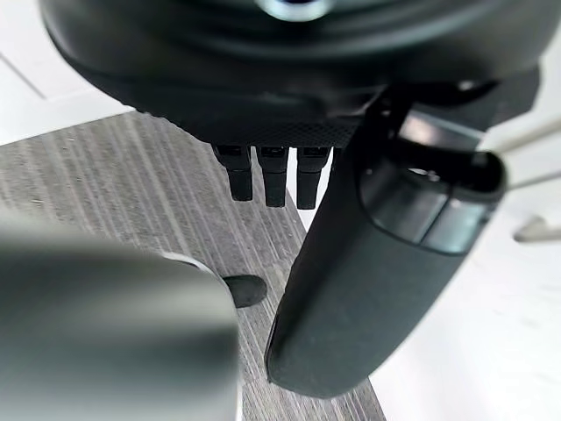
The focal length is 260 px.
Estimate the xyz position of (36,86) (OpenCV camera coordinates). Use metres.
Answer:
(-0.428, -0.228, 0.428)

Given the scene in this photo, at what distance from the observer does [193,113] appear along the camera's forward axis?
2.47 inches

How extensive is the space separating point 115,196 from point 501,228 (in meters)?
0.68

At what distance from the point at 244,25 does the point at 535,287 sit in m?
0.28

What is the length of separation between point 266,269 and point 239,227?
120mm

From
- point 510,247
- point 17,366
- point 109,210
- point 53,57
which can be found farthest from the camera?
point 109,210

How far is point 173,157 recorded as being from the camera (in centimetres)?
62.4

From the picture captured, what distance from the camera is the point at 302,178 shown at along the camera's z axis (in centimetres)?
15.4

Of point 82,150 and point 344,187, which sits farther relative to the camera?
point 82,150

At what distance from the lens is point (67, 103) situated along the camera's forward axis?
489mm

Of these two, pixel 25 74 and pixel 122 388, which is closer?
pixel 122 388

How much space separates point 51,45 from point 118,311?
0.53m

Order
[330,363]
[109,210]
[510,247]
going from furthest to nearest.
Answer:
[109,210]
[510,247]
[330,363]

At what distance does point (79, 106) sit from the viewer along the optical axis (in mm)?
510

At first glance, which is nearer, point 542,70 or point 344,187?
point 344,187

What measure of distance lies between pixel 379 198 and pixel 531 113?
0.21 metres

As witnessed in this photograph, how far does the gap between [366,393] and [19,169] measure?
932 millimetres

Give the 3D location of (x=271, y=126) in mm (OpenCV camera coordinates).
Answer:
(-6, -27, 72)

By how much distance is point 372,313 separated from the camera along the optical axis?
5.2 centimetres

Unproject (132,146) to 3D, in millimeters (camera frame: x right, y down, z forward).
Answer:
(-369, -176, 607)

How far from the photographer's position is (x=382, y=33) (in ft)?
0.13

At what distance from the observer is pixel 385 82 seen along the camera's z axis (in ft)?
0.15

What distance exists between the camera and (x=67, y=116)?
1.711ft
